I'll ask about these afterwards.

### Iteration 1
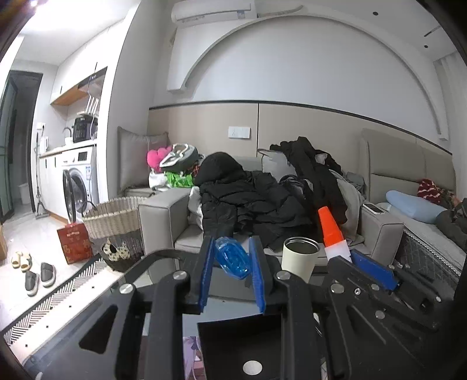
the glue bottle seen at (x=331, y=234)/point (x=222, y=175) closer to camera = glue bottle seen at (x=331, y=234)
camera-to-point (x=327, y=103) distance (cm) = 123.0
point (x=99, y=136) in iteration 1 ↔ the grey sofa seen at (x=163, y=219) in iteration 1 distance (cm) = 93.4
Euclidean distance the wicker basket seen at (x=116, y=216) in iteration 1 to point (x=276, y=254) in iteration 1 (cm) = 87.9

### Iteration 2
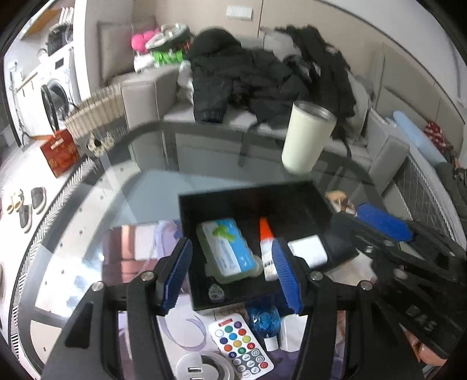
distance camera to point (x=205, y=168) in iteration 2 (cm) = 35.0
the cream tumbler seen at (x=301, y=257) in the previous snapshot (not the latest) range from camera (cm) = 33.3
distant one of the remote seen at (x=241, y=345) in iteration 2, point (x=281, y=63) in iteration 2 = point (x=281, y=63) in iteration 2
